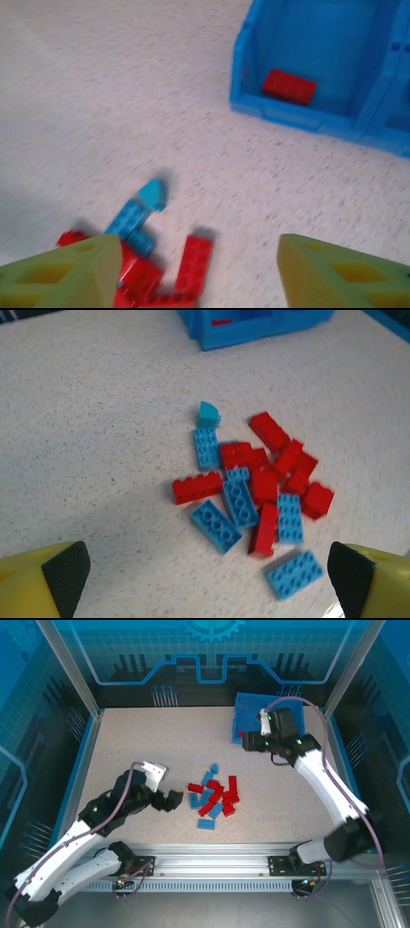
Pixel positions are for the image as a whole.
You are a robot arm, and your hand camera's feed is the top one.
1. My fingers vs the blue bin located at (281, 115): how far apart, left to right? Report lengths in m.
0.102 m right
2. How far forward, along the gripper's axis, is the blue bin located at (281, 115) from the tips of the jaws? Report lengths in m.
roughly 0.233 m
